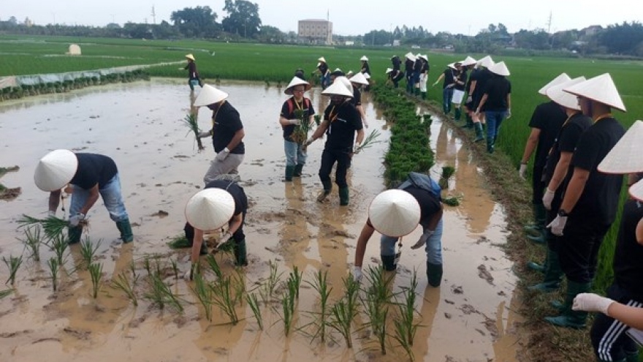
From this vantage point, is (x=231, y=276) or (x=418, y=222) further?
(x=231, y=276)

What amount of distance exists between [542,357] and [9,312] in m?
3.83

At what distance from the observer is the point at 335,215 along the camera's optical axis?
18.1 feet

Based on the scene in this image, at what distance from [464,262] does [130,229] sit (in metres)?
3.34

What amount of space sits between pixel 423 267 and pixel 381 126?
7296mm

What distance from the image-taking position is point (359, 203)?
5945 mm

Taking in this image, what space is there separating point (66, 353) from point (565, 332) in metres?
3.38

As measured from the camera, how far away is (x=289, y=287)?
3242 millimetres

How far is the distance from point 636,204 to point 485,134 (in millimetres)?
7777

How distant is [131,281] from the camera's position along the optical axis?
3.85 m

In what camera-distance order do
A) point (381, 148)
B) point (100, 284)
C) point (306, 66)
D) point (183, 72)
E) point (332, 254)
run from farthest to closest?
point (306, 66) → point (183, 72) → point (381, 148) → point (332, 254) → point (100, 284)

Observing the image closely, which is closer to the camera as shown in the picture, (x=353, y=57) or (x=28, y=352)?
(x=28, y=352)

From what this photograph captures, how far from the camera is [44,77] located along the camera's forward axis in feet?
49.7

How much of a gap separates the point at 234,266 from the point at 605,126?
3110 mm

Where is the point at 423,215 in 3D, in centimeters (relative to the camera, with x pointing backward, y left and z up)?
(-338, -76, -26)

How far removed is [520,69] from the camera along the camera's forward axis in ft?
98.5

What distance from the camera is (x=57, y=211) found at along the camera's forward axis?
207 inches

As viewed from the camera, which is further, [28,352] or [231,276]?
[231,276]

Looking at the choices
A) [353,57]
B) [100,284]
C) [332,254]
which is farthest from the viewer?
[353,57]

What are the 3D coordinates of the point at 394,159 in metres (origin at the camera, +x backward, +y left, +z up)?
(-6.79, -1.11, 0.33)

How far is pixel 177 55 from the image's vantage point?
34406 mm

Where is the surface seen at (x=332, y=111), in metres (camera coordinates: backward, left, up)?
(-5.33, -0.13, 0.82)

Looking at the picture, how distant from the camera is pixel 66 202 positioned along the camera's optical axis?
18.4ft
